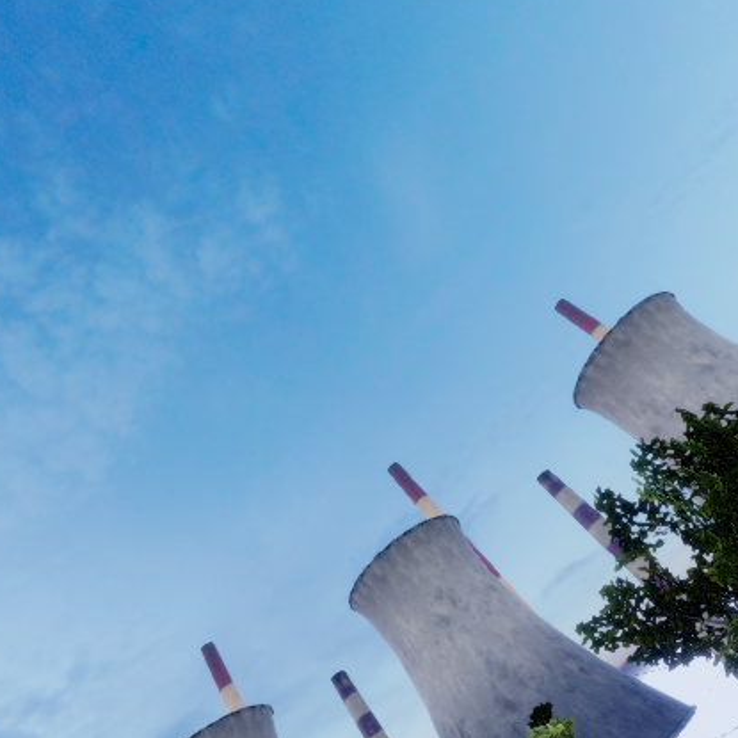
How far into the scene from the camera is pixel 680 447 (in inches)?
609

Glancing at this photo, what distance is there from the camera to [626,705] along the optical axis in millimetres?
71141

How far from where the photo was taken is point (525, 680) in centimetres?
7547

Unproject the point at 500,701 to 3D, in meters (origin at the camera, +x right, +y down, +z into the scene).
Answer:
(18.16, 45.95, 74.58)

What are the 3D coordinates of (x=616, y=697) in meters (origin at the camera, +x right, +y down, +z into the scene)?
(32.94, 44.11, 72.24)

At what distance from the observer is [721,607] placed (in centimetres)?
1493

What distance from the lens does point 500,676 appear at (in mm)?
76739

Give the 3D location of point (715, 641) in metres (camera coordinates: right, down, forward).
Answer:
(9.05, 7.17, 14.24)

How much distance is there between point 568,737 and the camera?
15.8 m

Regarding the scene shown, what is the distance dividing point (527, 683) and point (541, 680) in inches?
79.2

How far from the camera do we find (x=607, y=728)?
6804 centimetres

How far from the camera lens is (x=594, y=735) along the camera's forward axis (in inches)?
2653

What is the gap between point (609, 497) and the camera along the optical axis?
677 inches
